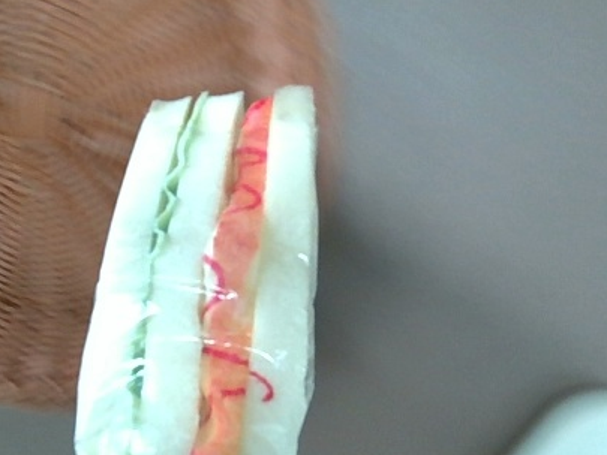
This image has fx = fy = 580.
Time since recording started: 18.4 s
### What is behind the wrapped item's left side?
A brown woven basket

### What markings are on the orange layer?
Red squiggly lines

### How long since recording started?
It has been 18.4 seconds since recording started.

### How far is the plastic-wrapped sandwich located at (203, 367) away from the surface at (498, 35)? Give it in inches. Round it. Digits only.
10

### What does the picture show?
A sandwich in clear plastic wrap is seen close up, with a brown woven basket and a grey surface behind it.

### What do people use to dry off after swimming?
A towel

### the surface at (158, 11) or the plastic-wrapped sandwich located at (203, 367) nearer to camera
plastic-wrapped sandwich located at (203, 367)

